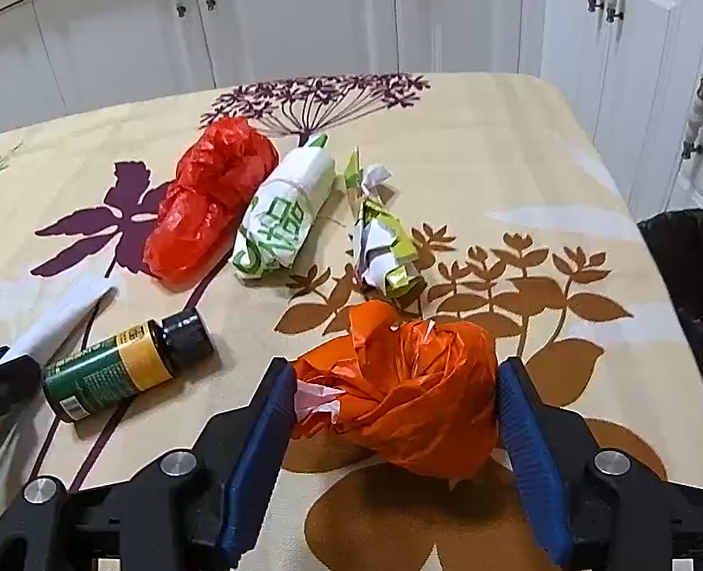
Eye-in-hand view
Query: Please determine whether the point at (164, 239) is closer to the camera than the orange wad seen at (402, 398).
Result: Nope
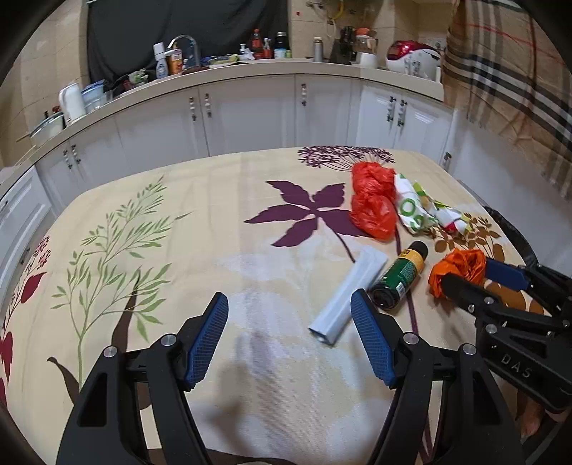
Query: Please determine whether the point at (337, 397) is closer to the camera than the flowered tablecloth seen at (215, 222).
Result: Yep
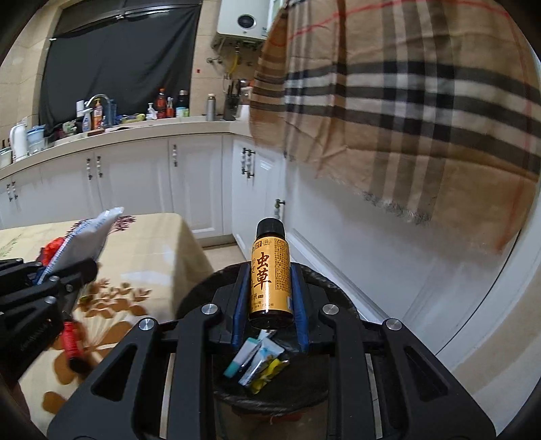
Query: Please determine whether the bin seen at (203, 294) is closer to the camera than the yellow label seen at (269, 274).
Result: Nope
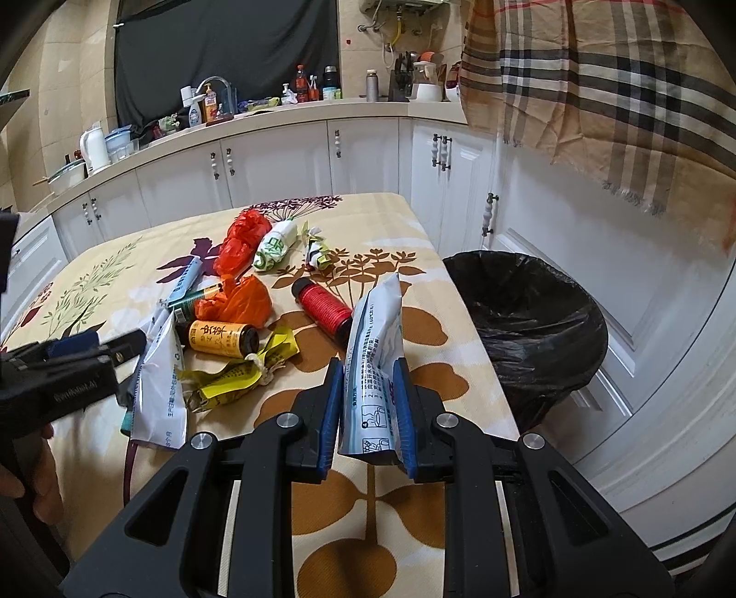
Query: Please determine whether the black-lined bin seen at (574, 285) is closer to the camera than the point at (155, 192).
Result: Yep
